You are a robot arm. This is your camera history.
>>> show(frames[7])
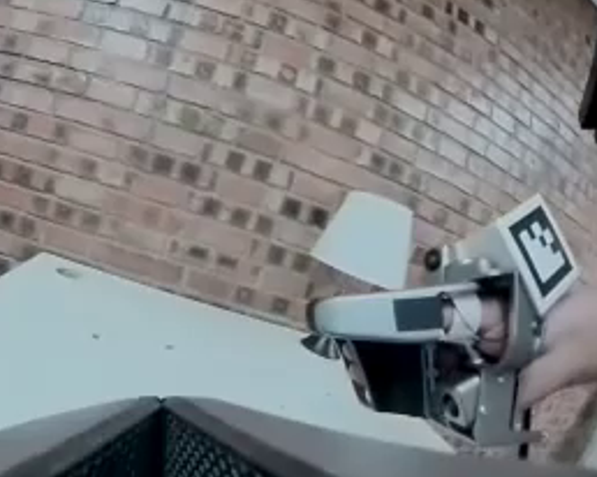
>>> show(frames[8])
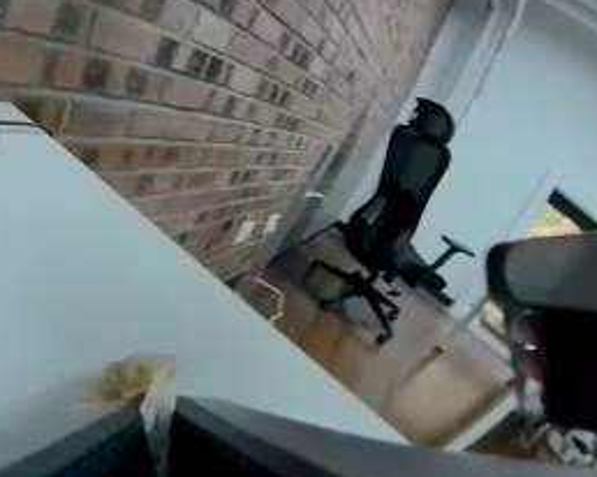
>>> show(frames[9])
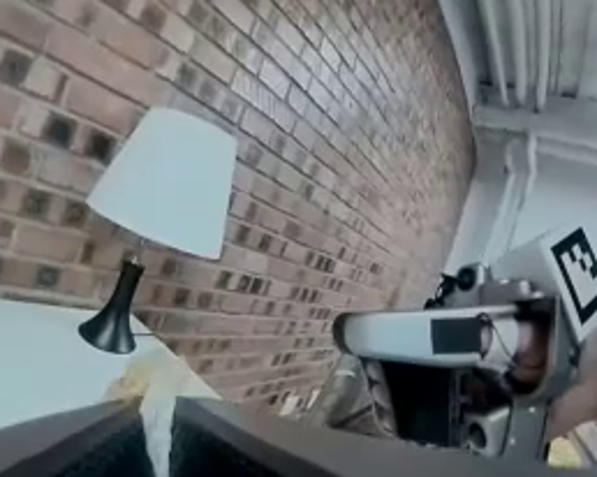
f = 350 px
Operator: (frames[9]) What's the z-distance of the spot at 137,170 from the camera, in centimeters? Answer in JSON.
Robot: {"value_cm": 40.5}
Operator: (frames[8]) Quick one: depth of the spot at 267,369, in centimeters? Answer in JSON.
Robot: {"value_cm": 18.7}
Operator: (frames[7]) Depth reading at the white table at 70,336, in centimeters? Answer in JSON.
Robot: {"value_cm": 40.7}
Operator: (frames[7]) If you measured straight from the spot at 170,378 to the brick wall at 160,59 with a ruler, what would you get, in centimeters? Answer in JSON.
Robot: {"value_cm": 69.3}
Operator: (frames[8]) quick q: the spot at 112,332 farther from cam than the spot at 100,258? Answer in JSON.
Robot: {"value": false}
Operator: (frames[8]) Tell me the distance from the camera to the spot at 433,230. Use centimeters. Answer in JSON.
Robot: {"value_cm": 321.3}
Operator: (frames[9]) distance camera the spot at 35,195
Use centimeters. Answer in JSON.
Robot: {"value_cm": 42.1}
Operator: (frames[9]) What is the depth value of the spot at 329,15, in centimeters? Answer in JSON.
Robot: {"value_cm": 90.9}
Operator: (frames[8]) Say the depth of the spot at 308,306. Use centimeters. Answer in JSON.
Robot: {"value_cm": 207.3}
